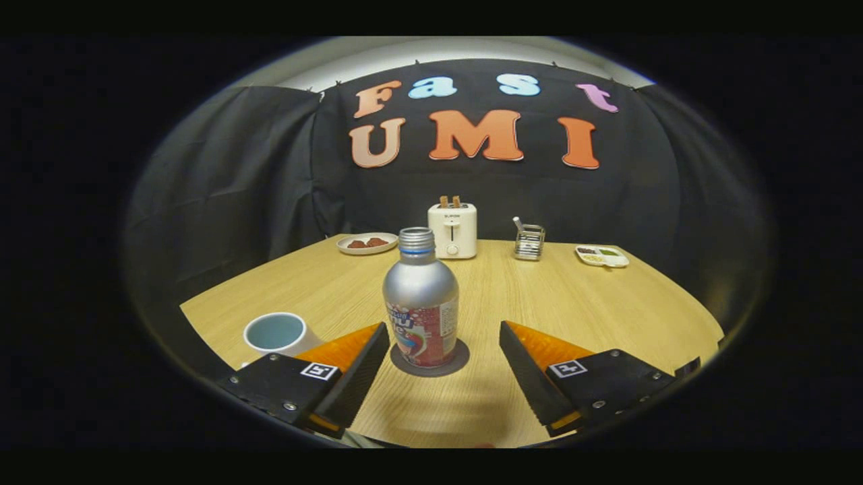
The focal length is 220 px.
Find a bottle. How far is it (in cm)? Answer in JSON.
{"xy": [421, 285], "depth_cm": 17.3}
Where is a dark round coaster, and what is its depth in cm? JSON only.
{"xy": [462, 354], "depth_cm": 24.0}
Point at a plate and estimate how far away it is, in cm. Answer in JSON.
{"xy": [375, 234], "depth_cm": 83.6}
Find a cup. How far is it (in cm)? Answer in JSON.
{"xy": [277, 334], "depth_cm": 16.7}
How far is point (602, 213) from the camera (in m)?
0.67
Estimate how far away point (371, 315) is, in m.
0.33
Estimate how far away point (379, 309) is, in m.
0.35
